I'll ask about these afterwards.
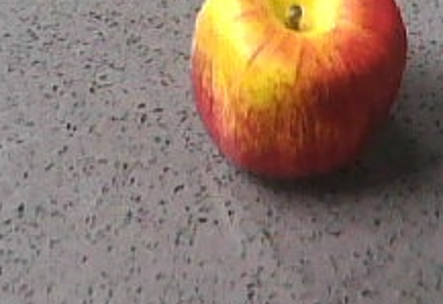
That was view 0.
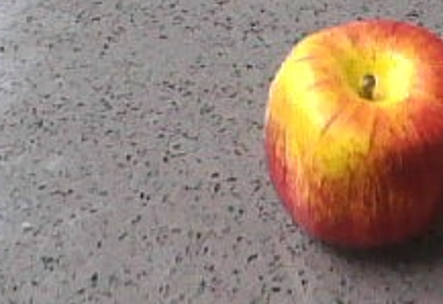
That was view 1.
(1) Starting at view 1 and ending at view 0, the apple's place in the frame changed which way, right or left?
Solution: left
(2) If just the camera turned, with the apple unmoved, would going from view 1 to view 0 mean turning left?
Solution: no
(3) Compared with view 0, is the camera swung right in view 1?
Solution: no
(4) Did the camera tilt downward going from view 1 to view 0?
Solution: yes
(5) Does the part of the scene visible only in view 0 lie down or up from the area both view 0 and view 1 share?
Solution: down
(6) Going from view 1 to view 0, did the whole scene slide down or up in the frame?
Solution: up
